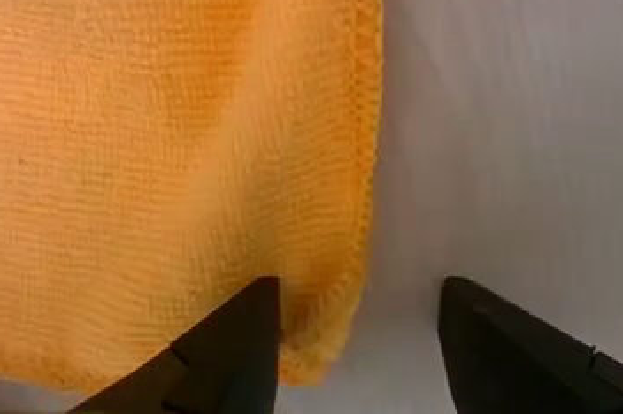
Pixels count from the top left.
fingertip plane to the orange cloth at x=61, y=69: 13 millimeters
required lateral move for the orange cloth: Left
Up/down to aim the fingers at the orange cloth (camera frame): Up
